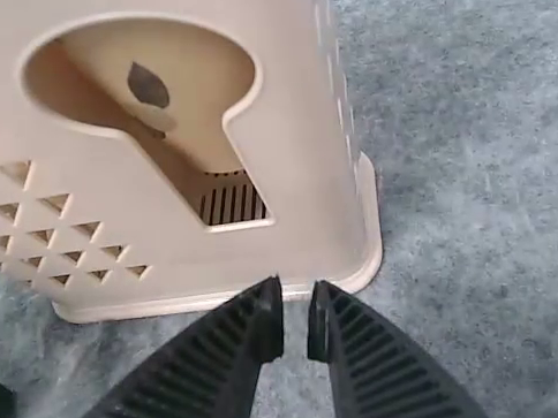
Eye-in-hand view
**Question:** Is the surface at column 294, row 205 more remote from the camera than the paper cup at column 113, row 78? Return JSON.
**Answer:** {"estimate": true}

